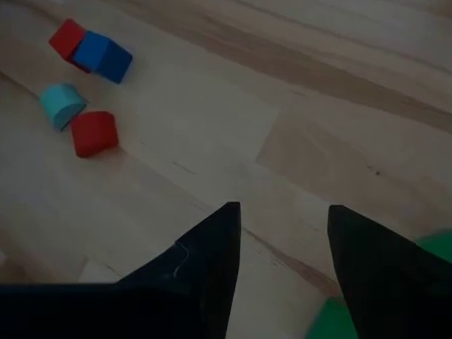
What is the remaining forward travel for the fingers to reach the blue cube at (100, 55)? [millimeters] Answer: That'd be 194 millimeters.
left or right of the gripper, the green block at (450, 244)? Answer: My answer: right.
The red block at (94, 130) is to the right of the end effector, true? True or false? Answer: False
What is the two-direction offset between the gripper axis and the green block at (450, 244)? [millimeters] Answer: The gripper should go 97 millimeters right and 53 millimeters down.
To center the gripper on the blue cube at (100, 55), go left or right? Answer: Easy: left.
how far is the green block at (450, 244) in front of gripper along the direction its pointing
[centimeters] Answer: I'd say 5.8 centimeters.
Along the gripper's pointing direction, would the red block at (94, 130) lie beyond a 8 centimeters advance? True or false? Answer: True
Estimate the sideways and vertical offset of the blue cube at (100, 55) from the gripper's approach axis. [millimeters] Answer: In the gripper's own frame, pointing the fingers straight at the blue cube at (100, 55) calls for a shift of 143 millimeters left and 40 millimeters up.
